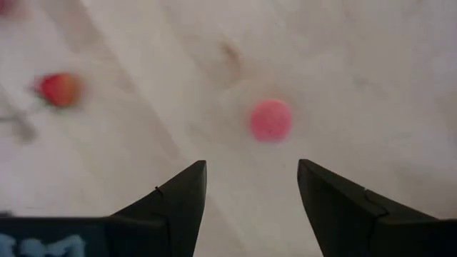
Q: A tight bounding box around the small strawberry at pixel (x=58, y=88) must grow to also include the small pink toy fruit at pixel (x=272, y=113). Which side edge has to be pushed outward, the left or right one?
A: Right.
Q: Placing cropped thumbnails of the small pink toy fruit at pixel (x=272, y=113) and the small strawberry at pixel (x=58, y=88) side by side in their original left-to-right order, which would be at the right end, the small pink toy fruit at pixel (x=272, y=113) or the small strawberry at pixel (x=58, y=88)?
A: The small pink toy fruit.
